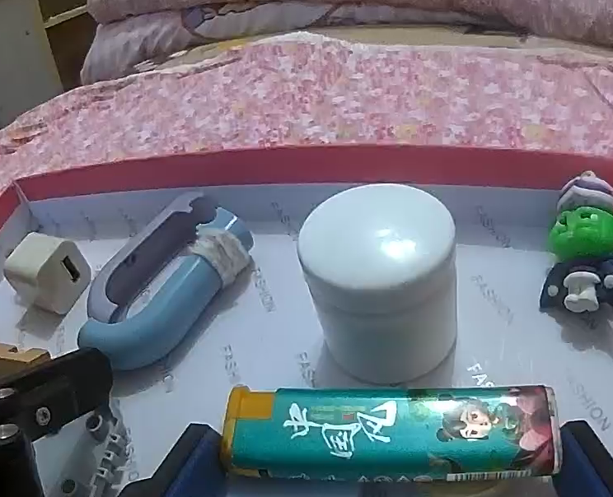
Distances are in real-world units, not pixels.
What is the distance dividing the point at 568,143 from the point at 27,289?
264 millimetres

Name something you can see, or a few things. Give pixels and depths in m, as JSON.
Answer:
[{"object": "white jar", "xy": [382, 277], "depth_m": 0.116}, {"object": "green figurine", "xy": [588, 253], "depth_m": 0.136}, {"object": "teal lighter", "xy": [390, 429], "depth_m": 0.108}]

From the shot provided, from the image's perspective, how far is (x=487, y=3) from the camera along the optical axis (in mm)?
531

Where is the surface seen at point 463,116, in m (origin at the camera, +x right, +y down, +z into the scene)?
(0.090, -0.080, 0.284)

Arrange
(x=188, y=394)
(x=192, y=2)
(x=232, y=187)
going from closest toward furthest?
(x=188, y=394) < (x=232, y=187) < (x=192, y=2)

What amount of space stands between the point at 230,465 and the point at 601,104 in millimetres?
321

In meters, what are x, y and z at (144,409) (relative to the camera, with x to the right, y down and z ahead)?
(-0.054, 0.051, 0.154)

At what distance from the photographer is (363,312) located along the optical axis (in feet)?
0.396

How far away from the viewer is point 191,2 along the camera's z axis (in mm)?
709

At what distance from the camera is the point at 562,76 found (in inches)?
13.56

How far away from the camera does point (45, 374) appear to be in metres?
0.130

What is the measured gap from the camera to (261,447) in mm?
112

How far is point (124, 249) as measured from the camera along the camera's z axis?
0.189m

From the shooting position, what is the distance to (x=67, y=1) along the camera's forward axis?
4.136ft

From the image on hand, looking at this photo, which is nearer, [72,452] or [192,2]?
[72,452]

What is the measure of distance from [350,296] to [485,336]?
0.054 metres

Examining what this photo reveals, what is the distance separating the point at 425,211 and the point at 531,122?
185 mm

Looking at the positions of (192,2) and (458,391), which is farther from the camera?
(192,2)
